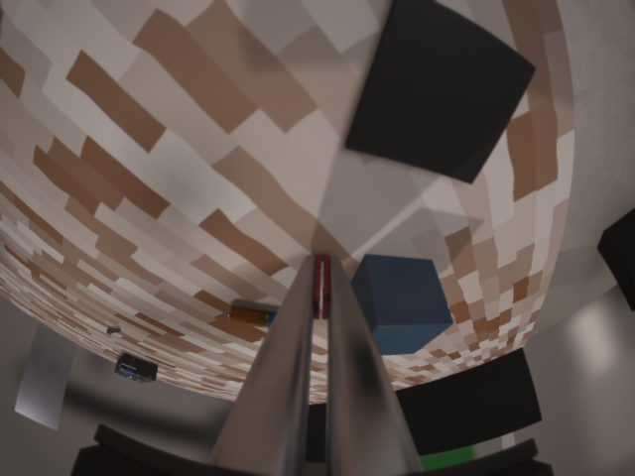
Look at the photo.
the battery located at (251, 316) minus the block located at (401, 301) depth (m) ... 0.04
distance from camera to the tile located at (438, 91) (m) ... 0.06
depth to the box located at (136, 369) (m) ... 0.26
sensor-to-spot at pixel (492, 245) distance (m) ... 0.12
